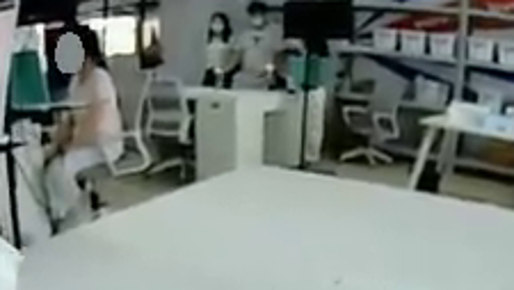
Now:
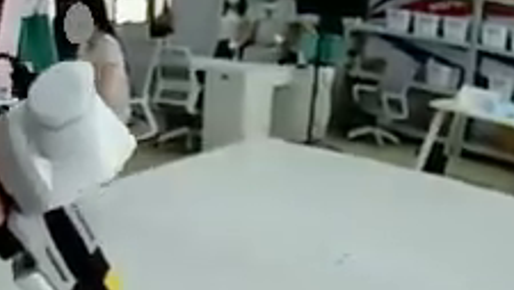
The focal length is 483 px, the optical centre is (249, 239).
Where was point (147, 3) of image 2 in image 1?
[135, 34]
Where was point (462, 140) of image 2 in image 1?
[454, 156]
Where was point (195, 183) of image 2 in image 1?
[188, 215]
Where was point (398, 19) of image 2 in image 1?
[385, 38]
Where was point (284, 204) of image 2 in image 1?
[277, 230]
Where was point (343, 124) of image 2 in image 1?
[336, 146]
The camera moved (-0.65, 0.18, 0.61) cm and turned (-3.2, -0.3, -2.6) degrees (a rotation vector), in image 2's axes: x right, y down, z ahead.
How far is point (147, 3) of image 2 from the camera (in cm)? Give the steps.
Same point in image 1: (135, 34)
Lens distortion: too large to triangulate
Depth by eye: about 601.8 cm
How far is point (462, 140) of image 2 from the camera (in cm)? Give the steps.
Same point in image 1: (454, 156)
Lens distortion: too large to triangulate
Depth by eye: about 451.2 cm
